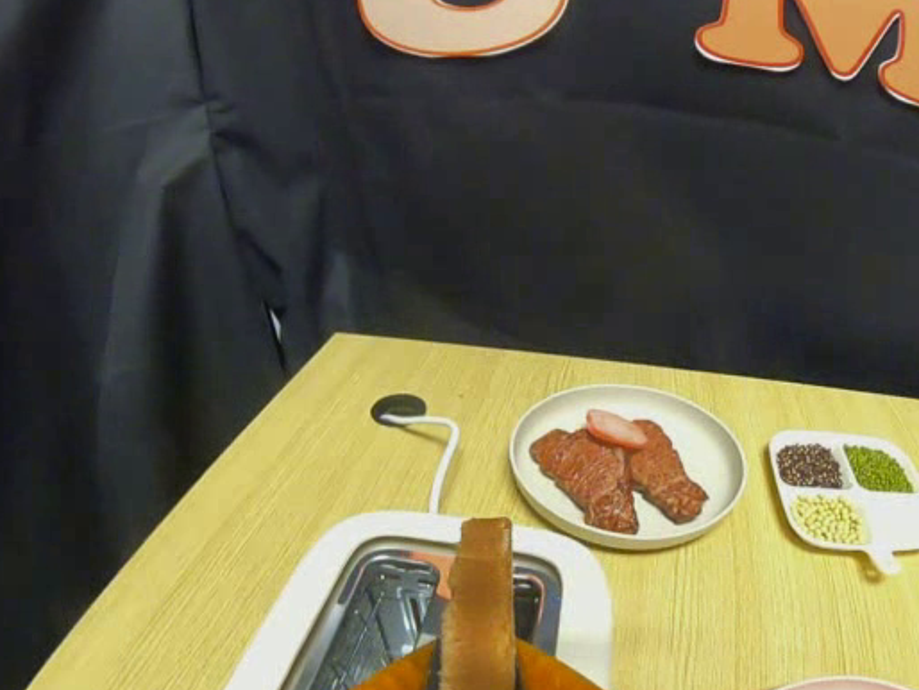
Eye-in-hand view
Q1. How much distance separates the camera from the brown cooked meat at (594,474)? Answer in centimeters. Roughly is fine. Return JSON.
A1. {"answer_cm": 46}

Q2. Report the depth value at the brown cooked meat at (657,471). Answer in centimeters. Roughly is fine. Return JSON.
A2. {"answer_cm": 47}

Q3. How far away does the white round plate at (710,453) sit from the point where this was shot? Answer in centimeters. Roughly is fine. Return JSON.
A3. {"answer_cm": 50}

